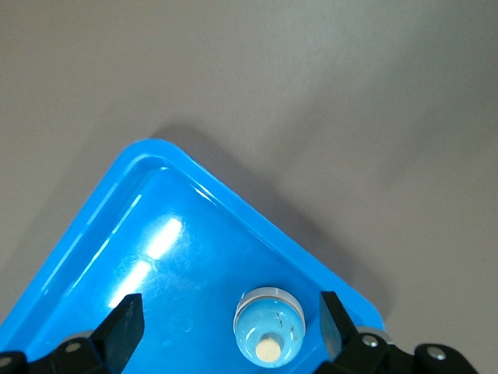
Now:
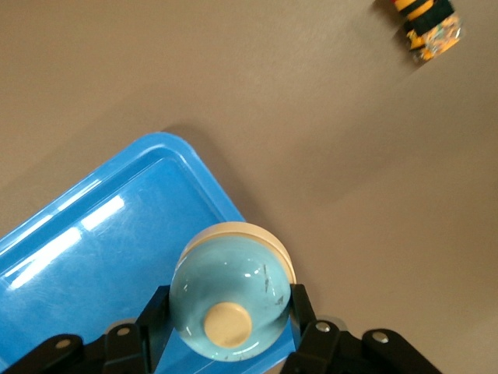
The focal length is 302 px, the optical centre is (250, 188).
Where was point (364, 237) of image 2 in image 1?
[423, 200]
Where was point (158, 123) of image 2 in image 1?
[143, 132]
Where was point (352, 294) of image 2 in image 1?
[426, 275]
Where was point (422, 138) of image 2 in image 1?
[469, 51]
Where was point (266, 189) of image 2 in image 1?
[283, 173]
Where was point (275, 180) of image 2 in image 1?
[290, 159]
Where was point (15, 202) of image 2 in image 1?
[33, 252]
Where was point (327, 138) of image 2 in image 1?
[340, 90]
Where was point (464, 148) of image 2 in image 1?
out of view
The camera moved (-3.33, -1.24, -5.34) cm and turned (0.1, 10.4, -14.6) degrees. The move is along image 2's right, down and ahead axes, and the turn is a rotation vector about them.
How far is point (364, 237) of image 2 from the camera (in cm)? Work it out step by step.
Match in image 1: (423, 200)
Lens distortion: small
Without the rotation = (423, 200) rotated by (-0.1, -10.4, 14.6) degrees = (349, 233)
Parallax in x = 349 - 364 = -15 px
Pixels from centre = 349 - 250 = 99 px
Depth = (focal length * move right - pixels from centre * move ahead) / parallax = (302 * (-3.33) - 99 * (-5.34)) / (-15) = (-1005.66 - (-528.66)) / (-15) = -477 / (-15) = 31.8 cm
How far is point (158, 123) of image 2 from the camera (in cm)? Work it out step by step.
Match in image 1: (143, 132)
Lens distortion: small
Without the rotation = (143, 132) rotated by (-0.1, -10.4, 14.6) degrees = (97, 93)
Parallax in x = 97 - 158 = -61 px
Pixels from centre = 97 - 250 = -153 px
Depth = (focal length * move right - pixels from centre * move ahead) / parallax = (302 * (-3.33) - (-153) * (-5.34)) / (-61) = (-1005.66 - 817.02) / (-61) = -1822.68 / (-61) = 29.9 cm
